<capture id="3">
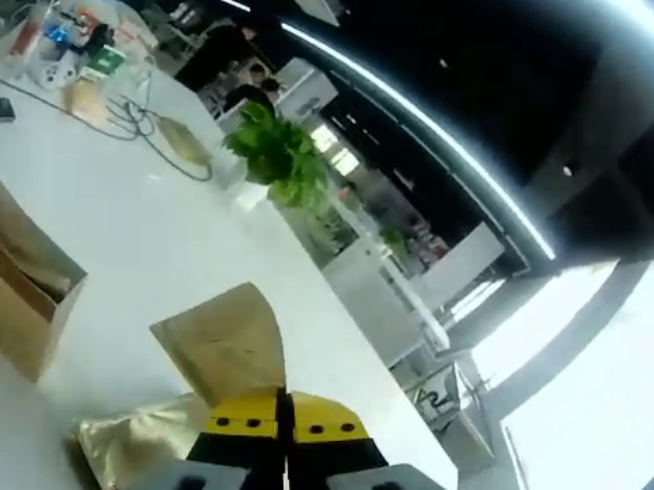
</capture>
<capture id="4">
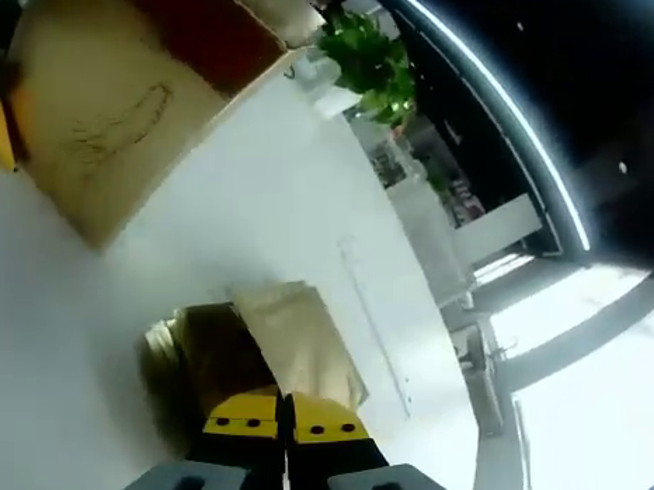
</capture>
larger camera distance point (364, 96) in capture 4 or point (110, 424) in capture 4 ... Point (364, 96) in capture 4
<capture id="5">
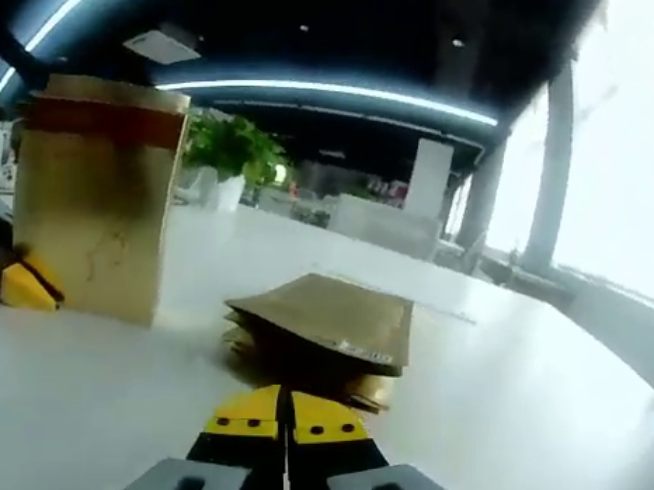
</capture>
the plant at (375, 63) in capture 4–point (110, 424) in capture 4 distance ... 0.8 m
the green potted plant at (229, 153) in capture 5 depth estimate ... 0.8 m
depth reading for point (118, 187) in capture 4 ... 0.1 m
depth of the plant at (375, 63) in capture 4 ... 0.7 m
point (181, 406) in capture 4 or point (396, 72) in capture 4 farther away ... Point (396, 72) in capture 4
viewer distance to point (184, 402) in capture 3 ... 0.3 m
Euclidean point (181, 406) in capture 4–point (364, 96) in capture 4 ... 0.8 m
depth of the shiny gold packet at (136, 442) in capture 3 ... 0.2 m
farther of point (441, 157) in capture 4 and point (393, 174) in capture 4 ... Point (441, 157) in capture 4
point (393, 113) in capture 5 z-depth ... 4.5 m
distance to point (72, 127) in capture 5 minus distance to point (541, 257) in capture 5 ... -1.8 m
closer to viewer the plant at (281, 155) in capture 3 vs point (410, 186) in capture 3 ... The plant at (281, 155) in capture 3
